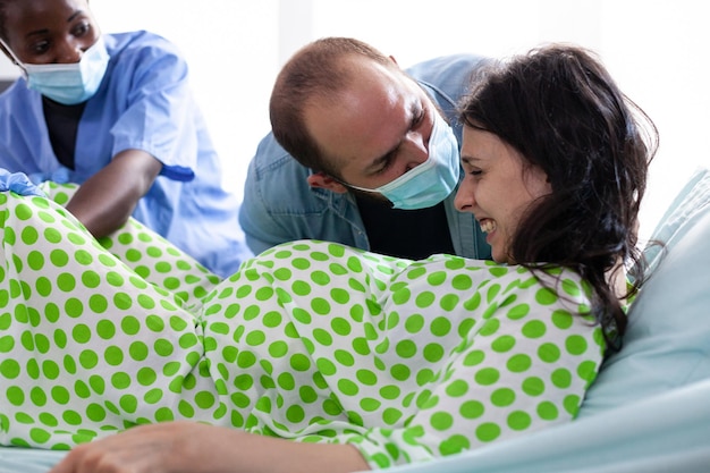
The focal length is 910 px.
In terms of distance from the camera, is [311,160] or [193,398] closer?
[193,398]

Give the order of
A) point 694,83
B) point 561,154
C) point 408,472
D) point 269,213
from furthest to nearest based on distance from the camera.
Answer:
point 694,83, point 269,213, point 561,154, point 408,472

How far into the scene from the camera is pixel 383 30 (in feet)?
8.04

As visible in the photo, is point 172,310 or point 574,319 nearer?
point 574,319

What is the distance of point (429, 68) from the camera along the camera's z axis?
5.70 ft

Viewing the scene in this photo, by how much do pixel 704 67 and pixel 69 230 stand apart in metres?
1.64

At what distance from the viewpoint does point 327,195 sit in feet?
5.34

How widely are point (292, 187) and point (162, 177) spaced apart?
0.33 metres

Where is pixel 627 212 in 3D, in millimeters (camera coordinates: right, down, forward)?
(327, -29, 1097)

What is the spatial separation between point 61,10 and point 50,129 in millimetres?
290

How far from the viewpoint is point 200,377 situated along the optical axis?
3.77ft

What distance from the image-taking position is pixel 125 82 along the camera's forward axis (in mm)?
1865

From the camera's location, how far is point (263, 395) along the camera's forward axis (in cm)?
111

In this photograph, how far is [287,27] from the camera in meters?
2.54

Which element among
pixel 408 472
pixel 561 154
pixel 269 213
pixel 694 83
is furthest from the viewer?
pixel 694 83

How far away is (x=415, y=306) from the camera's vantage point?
1.08 meters

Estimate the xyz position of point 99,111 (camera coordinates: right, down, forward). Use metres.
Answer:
(-0.53, -0.26, 1.89)

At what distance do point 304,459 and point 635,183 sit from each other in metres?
0.54

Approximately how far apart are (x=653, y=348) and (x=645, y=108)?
140 cm

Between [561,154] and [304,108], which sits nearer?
[561,154]

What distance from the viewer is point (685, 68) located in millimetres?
2256

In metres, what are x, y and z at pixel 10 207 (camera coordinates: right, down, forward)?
(-0.47, -0.04, 1.24)

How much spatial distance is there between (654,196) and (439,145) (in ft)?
3.51
